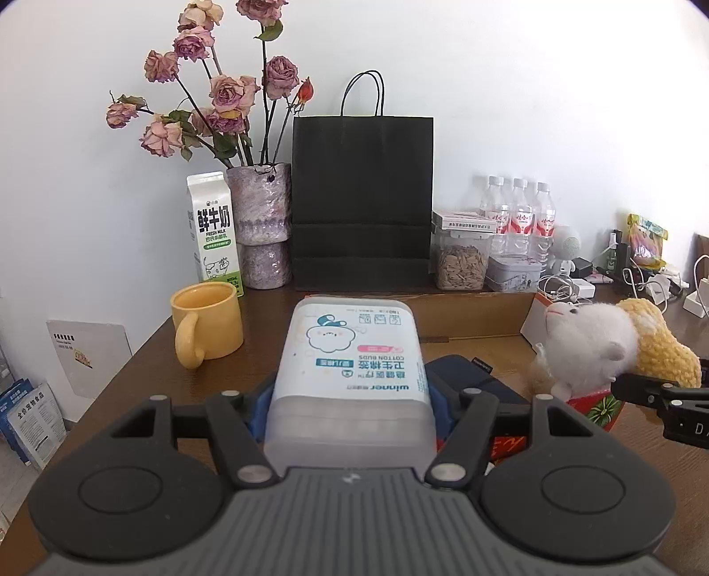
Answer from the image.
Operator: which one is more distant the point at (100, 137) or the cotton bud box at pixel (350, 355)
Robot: the point at (100, 137)
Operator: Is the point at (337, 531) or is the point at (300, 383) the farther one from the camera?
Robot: the point at (300, 383)
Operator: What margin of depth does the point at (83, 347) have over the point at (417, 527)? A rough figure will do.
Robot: 782 millimetres
